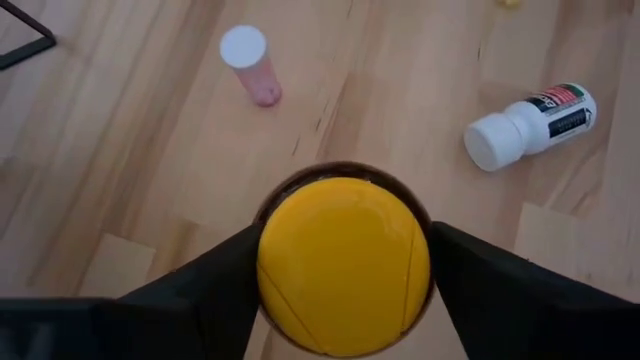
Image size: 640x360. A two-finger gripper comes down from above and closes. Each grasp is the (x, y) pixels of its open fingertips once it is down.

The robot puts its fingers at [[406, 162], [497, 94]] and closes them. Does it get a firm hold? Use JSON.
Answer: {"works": false, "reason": "slips"}

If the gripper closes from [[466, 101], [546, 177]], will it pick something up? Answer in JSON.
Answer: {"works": true}

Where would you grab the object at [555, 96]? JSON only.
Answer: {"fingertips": [[496, 98], [536, 171]]}

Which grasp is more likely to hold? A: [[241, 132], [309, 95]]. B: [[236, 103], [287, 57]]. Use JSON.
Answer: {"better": "B", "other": "misses"}

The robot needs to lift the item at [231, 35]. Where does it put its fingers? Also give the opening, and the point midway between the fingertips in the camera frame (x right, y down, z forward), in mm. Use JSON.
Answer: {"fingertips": [[221, 89], [289, 57]], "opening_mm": 48, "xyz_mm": [-42, -70, 207]}

